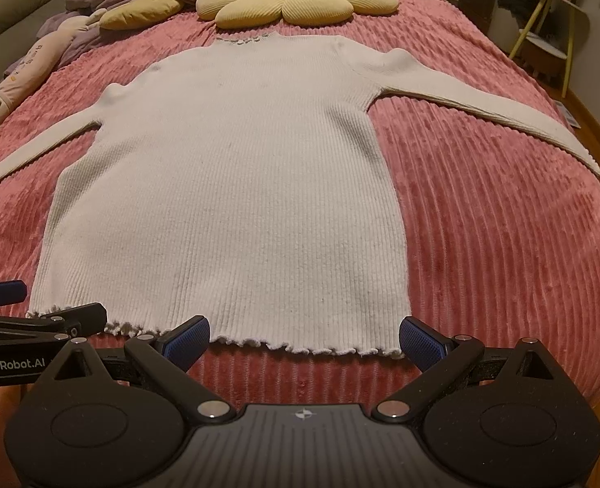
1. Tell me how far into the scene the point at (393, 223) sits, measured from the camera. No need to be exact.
10 inches
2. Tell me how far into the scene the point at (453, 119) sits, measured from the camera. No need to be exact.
13 inches
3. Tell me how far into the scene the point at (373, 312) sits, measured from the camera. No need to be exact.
9 inches
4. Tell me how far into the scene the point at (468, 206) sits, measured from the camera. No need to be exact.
11 inches
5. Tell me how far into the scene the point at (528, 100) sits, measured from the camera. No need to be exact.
15 inches
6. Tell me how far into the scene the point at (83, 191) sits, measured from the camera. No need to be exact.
12 inches
